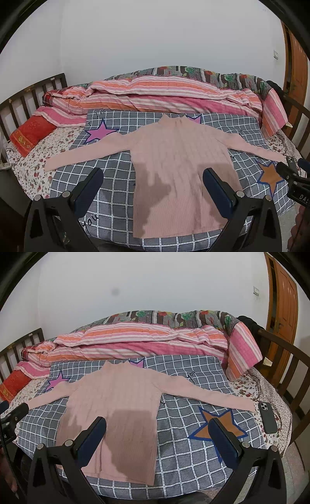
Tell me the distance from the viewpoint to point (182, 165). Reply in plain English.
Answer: It's roughly 36.4 centimetres from the lens.
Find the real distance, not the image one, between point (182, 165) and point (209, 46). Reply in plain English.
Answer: Roughly 79.1 centimetres in a straight line.
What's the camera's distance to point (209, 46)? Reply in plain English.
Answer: Roughly 57.9 centimetres from the viewpoint.
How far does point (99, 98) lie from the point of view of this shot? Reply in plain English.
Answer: 61.8 centimetres, roughly.
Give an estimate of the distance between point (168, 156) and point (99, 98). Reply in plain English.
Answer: The distance is about 51.1 centimetres.
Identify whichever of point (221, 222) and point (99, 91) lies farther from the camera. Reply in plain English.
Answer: It would be point (99, 91).
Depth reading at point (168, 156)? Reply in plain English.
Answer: Around 40.1 centimetres.
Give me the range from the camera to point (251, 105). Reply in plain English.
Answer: It's 52.3 centimetres away.
